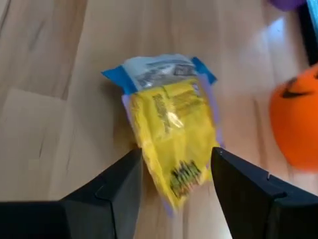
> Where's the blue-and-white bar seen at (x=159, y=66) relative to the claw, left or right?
left
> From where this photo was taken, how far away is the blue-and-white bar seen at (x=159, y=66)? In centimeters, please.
roughly 14.6cm
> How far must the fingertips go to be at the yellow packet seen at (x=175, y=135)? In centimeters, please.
roughly 2.9cm
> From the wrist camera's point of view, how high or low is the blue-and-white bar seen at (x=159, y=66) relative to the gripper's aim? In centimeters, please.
up by 3.8cm
